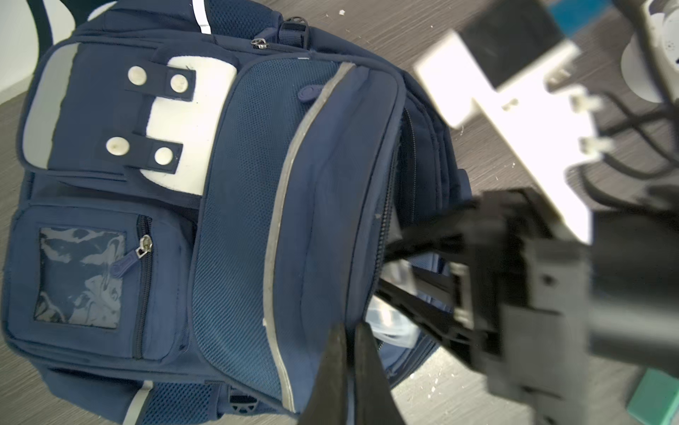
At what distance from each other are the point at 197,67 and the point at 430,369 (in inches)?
14.46

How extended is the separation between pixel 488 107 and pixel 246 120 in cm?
15.0

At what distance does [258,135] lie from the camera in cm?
16.7

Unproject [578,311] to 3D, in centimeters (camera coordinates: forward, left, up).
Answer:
(7.5, -7.3, -3.2)

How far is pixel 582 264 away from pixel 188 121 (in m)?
0.253

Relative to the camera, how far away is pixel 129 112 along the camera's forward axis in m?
0.197

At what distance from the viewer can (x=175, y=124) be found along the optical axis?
7.74 inches

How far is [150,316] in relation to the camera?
19.9cm

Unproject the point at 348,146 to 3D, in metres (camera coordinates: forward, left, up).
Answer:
(0.114, 0.000, 0.026)

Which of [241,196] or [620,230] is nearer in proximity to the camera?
[620,230]

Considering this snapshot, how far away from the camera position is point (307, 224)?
12.2 cm

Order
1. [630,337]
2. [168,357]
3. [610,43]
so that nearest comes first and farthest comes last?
[630,337] → [168,357] → [610,43]

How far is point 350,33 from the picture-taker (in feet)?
1.017

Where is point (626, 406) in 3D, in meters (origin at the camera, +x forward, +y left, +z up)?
(0.263, -0.308, -0.211)

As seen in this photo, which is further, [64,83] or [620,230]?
[64,83]

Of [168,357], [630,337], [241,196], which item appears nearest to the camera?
[630,337]

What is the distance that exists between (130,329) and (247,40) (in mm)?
249

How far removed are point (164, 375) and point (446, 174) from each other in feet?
0.948

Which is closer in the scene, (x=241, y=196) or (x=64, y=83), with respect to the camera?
(x=241, y=196)

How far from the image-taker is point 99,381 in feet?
0.676

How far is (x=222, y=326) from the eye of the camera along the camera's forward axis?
14.8 cm

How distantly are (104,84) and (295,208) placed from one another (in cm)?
21.6

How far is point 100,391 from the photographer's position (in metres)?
0.204
